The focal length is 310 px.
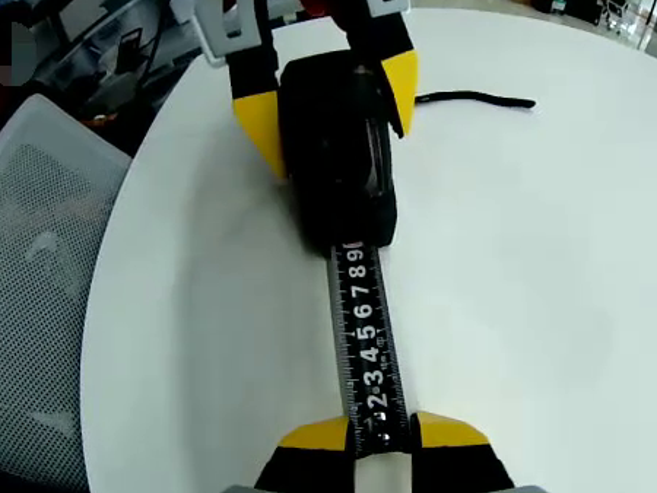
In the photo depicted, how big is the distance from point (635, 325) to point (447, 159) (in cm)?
15.9

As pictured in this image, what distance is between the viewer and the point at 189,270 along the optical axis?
178 millimetres

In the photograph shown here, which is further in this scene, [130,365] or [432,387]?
[130,365]

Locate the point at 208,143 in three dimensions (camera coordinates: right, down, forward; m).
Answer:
(-0.108, -0.090, 0.247)

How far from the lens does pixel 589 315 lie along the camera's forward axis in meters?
0.115

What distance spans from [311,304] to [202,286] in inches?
2.72

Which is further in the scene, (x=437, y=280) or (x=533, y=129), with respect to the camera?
(x=533, y=129)

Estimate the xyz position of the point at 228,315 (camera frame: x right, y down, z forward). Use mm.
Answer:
(-54, 35, 156)

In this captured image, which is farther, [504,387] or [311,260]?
[311,260]

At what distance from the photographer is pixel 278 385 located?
13.2 centimetres

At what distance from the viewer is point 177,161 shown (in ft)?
0.804

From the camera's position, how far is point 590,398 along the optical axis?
9.4 centimetres

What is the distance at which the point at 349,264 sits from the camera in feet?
0.472

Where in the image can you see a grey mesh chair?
[10,349]

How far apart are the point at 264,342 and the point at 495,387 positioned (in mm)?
111

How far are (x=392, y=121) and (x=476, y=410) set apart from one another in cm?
15.2

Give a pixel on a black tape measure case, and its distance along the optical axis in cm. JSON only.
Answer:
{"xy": [339, 155], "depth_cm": 12.1}

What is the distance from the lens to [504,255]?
0.468 ft

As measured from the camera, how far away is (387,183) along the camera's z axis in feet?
0.429
